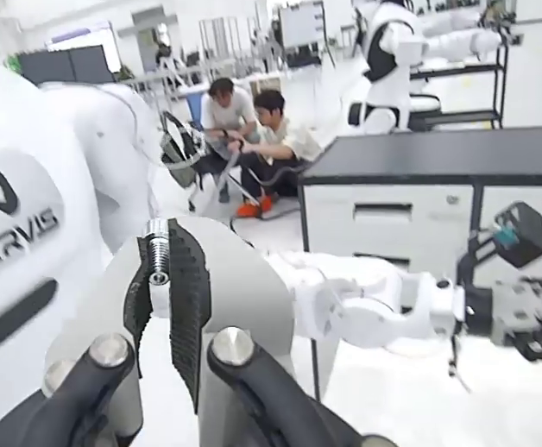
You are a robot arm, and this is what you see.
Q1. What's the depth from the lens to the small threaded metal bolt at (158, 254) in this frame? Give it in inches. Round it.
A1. I'd say 5 inches.

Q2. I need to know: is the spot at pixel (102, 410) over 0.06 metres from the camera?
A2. yes

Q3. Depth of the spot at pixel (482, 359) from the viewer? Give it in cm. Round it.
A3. 68 centimetres, roughly.

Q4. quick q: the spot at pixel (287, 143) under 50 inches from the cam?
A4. no

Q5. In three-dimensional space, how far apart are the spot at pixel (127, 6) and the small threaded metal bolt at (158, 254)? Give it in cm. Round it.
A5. Somewhere around 698 centimetres.

